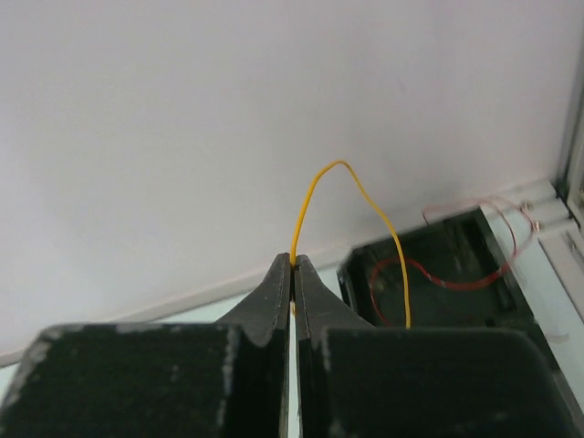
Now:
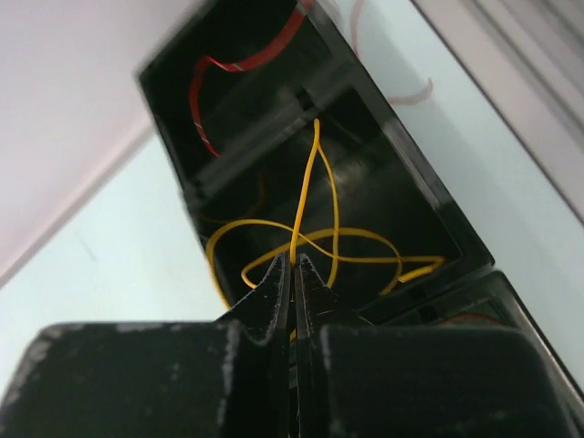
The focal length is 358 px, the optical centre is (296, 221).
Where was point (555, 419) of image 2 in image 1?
on the gripper
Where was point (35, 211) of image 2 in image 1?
[193, 285]
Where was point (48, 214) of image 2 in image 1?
[199, 290]
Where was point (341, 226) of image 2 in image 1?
hidden
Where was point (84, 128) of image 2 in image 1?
[273, 249]
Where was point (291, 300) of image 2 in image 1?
on the gripper
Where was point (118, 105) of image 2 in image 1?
[304, 242]
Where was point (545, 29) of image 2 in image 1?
out of view
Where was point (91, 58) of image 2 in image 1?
[313, 218]
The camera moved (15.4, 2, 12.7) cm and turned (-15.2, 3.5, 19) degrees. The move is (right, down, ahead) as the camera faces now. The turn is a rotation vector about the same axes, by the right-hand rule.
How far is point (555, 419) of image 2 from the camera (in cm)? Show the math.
Match in image 1: it moves with the camera, so can't triangulate
Estimated depth ≈ 2.9 cm
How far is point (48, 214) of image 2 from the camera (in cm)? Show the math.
Match in image 1: (199, 290)
Lens distortion: small
Without the rotation = (199, 290) rotated by (15.2, -3.5, -19) degrees = (190, 227)
Parallax in x = 190 - 48 = 142 px
Pixels from centre = 190 - 296 = -106 px
Depth = (focal length * move right - pixels from centre * move ahead) / parallax = (358 * 15.4 - (-106) * 12.7) / 142 = (5513.2 - (-1346.2)) / 142 = 6859.4 / 142 = 48.3 cm
